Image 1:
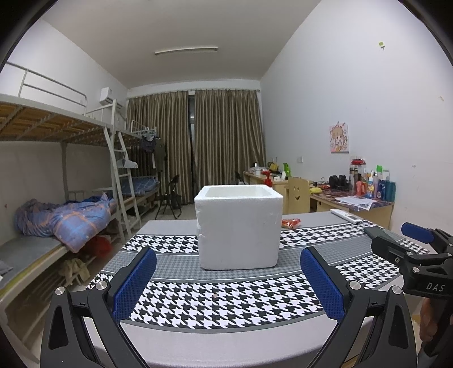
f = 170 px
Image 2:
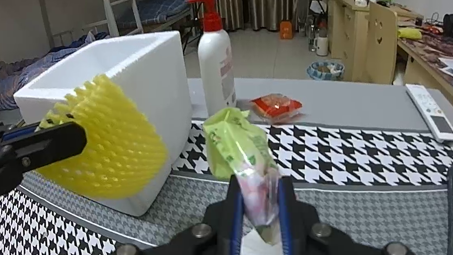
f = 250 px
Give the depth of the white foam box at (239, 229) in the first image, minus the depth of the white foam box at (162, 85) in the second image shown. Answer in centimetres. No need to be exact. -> 6 cm.
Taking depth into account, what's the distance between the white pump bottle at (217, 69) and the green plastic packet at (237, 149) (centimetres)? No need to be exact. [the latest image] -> Approximately 25 cm.
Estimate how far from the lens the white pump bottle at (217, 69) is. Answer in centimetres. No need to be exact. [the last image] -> Approximately 35 cm.
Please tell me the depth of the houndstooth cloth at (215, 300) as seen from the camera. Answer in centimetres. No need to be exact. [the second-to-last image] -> Approximately 27 cm.
